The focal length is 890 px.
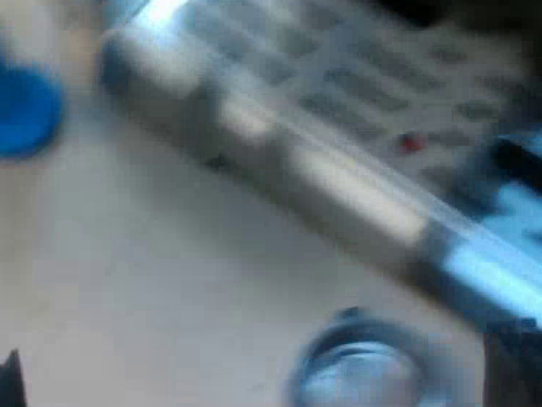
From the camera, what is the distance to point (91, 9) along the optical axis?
16.56 inches

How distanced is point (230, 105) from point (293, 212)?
2.56 inches

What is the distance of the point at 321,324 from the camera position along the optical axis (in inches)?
15.84

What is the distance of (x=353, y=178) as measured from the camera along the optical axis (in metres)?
0.368

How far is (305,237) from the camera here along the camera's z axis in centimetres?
41.9

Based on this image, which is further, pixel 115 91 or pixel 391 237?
pixel 115 91

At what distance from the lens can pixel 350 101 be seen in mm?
383

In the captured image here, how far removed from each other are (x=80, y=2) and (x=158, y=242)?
122mm

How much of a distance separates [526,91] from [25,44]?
26.2 cm

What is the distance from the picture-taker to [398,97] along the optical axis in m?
0.382

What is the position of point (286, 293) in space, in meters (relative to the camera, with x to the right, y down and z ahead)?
(0.007, 0.042, 0.409)

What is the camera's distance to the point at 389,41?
0.394 meters

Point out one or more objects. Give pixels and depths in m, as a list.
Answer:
- drip tray (394, 91): 0.383 m
- blue tamper (8, 105): 0.437 m
- metal holder (364, 404): 0.385 m

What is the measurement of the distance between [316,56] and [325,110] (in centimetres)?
2.8

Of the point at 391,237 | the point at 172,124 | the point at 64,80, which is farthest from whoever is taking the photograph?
the point at 64,80

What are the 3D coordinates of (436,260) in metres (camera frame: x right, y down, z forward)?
(0.065, 0.023, 0.357)

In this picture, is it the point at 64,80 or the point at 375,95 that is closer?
the point at 375,95

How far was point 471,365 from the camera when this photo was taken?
390mm
